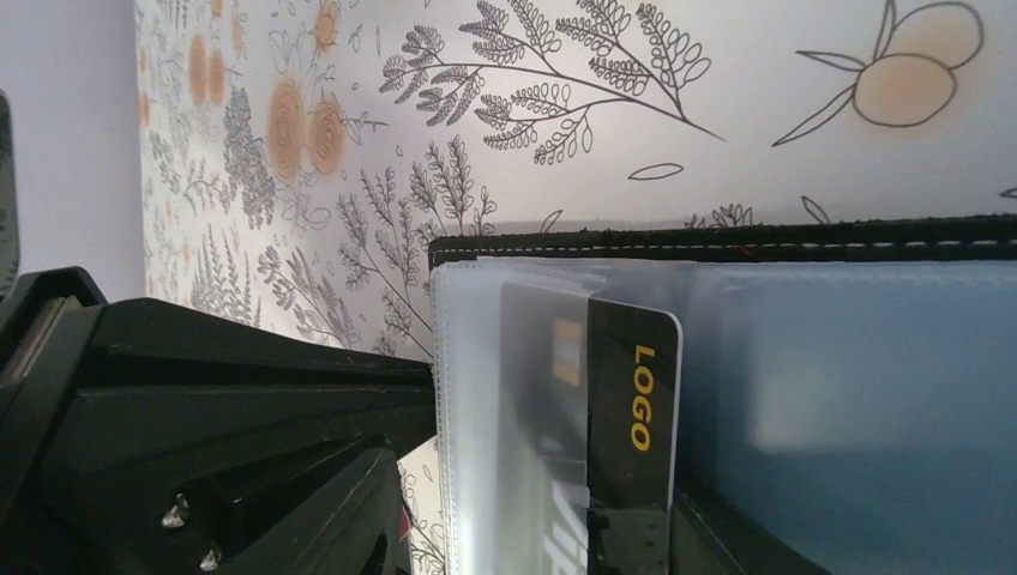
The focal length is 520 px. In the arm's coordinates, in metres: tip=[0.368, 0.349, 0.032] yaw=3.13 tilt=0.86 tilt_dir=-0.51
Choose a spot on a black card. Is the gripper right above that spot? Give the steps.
Black card: at (635, 395)
Where the gripper would land: (560, 459)
Error right in the image ≈ 0.023 m
Error up in the image ≈ 0.019 m
Image right, in the arm's axes = (cos(yaw), sin(yaw)) = (cos(3.13), sin(3.13)) = (-1.000, 0.012)
Image up, in the arm's axes = (-sin(yaw), cos(yaw)) = (-0.012, -1.000)
Move = error right · image right + error up · image up = 0.023 · (-1.000, 0.012) + 0.019 · (-0.012, -1.000) = (-0.023, -0.019) m
Goal = tip + move = (0.368, 0.349) + (-0.023, -0.019) = (0.345, 0.330) m
Distance to move = √((-0.023)² + (-0.019)²) = 0.030 m
Lined up (within 0.02 m)? 0.030 ≥ 0.02, so no
